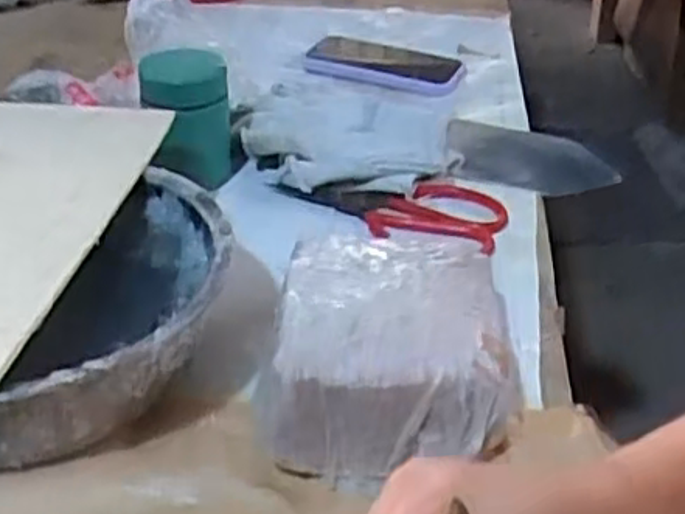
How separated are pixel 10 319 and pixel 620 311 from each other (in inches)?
56.60

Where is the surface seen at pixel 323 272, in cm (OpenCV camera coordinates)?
(-1.0, 0.8, 51.6)

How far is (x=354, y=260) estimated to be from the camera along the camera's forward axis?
0.529 metres

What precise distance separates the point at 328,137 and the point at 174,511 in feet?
1.164

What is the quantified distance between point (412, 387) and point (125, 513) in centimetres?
14.2

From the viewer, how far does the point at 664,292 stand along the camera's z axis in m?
1.737

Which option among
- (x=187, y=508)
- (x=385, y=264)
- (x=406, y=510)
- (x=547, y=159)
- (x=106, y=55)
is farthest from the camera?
(x=106, y=55)

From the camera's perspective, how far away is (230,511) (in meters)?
0.439

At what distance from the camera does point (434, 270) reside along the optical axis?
51.2 centimetres

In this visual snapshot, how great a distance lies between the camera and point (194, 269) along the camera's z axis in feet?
1.723

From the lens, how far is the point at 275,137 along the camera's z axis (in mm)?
724

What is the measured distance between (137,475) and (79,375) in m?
0.070

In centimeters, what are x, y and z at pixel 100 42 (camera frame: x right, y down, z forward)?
(-25.6, -22.8, 98.5)

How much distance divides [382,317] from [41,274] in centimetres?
16.9

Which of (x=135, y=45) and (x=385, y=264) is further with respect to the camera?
(x=135, y=45)

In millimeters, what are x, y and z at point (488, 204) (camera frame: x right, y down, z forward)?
(110, -40, 690)

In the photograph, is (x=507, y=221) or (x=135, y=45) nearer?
(x=507, y=221)

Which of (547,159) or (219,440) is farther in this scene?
(547,159)

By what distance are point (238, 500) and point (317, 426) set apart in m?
0.051

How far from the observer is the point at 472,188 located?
71.1cm

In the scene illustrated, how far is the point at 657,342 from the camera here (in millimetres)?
1682

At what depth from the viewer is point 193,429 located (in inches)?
18.98

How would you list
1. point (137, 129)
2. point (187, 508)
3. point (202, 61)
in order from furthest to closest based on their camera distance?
point (202, 61) → point (137, 129) → point (187, 508)
